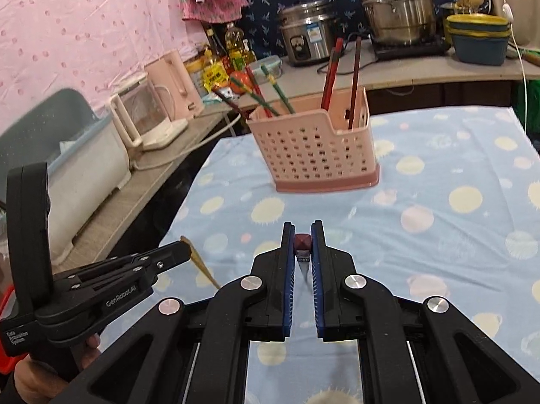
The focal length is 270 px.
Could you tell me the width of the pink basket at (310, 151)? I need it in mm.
About 181 mm.
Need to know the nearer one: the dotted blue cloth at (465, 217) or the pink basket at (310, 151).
The dotted blue cloth, by the look of it.
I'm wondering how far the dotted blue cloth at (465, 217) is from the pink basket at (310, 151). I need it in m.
Roughly 0.247 m in a straight line.
